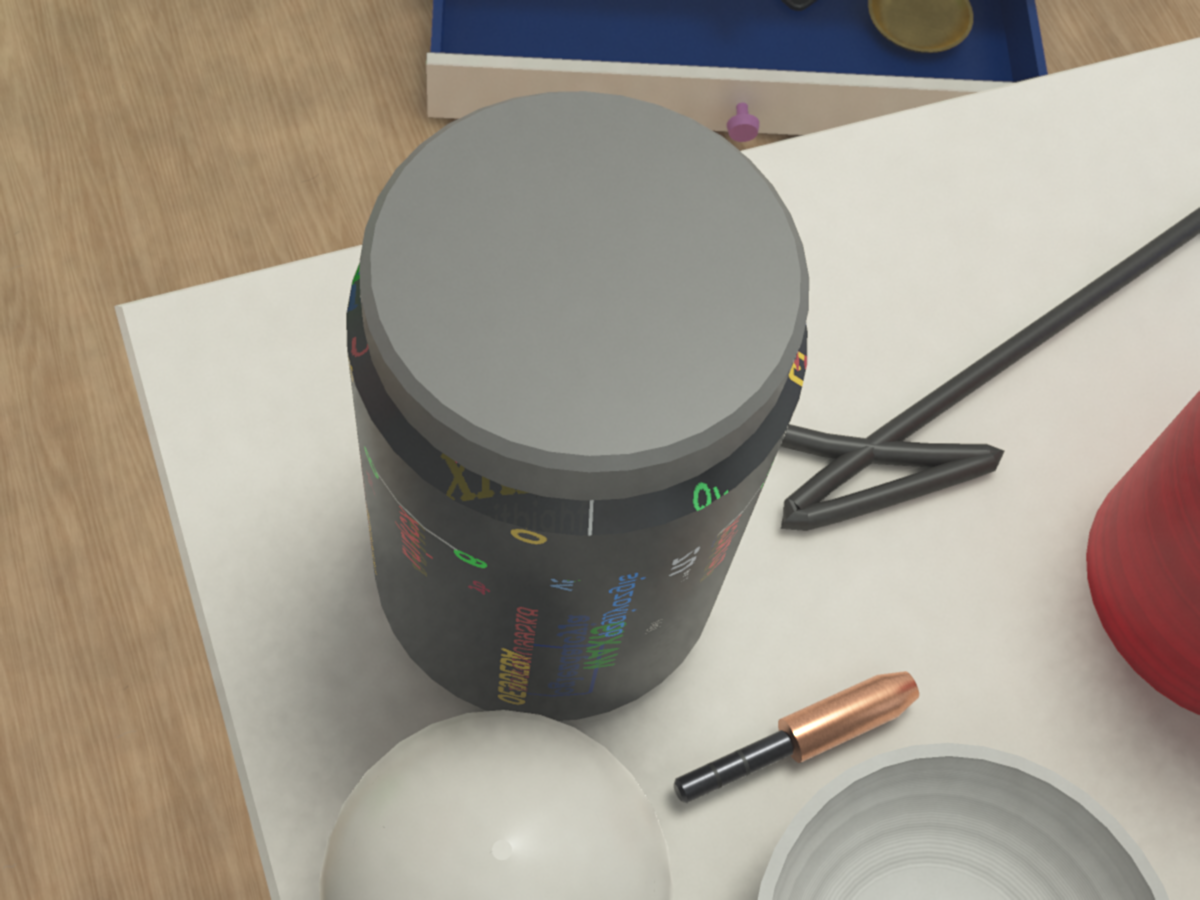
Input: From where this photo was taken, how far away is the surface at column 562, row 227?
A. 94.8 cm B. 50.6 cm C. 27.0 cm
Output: C. 27.0 cm
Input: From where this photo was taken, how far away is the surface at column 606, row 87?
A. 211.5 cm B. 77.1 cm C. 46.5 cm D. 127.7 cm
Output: D. 127.7 cm
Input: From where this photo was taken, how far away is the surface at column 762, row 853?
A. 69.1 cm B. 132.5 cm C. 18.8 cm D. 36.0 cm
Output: D. 36.0 cm
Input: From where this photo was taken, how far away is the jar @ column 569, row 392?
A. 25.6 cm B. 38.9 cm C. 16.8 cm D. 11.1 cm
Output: A. 25.6 cm
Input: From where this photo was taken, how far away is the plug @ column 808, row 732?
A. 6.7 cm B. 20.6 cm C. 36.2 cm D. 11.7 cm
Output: C. 36.2 cm
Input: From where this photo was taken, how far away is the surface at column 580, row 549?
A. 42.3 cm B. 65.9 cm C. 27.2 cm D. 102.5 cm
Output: C. 27.2 cm
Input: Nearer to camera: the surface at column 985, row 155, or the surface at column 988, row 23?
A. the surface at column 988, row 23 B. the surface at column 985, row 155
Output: B. the surface at column 985, row 155
